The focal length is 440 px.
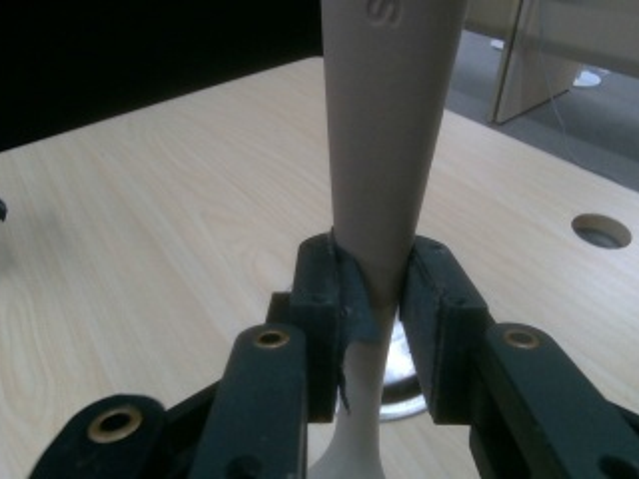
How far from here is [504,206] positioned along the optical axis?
0.414 meters

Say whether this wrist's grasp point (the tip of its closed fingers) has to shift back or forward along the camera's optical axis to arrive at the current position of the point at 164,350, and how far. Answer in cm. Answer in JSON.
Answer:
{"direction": "forward", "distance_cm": 20.6}

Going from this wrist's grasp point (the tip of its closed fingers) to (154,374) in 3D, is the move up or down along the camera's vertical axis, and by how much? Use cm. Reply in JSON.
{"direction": "down", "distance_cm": 8.8}

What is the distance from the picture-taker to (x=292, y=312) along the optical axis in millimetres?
74

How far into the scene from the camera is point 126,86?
0.859m

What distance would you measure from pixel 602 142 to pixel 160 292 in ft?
5.650

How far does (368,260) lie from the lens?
0.088 metres

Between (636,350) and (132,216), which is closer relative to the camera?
(636,350)

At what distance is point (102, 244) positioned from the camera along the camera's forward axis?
16.01 inches

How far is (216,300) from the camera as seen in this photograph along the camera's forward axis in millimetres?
349

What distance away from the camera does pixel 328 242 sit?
97 millimetres

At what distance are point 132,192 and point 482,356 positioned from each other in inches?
18.01

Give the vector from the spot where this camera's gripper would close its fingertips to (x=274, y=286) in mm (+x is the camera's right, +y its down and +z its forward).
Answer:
(-48, 32, 244)

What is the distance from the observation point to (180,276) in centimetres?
37.1

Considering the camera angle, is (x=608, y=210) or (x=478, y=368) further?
(x=608, y=210)

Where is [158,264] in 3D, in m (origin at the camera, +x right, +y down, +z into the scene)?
(-0.141, 0.022, 0.383)

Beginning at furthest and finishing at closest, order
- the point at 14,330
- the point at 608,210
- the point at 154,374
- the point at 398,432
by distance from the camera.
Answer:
1. the point at 608,210
2. the point at 14,330
3. the point at 154,374
4. the point at 398,432

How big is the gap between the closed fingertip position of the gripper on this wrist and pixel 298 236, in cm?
28.8

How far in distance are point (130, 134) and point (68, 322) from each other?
0.300 meters

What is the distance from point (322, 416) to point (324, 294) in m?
0.023

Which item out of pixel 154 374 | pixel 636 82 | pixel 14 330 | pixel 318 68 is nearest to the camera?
pixel 154 374

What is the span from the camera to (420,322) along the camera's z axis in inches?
3.35

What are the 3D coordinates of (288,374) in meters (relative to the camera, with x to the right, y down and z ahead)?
(-0.004, 0.019, 0.061)

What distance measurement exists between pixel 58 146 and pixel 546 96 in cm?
183.0

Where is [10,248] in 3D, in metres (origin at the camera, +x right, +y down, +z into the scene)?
(-0.289, 0.008, 0.410)

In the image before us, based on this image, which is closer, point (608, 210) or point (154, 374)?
point (154, 374)
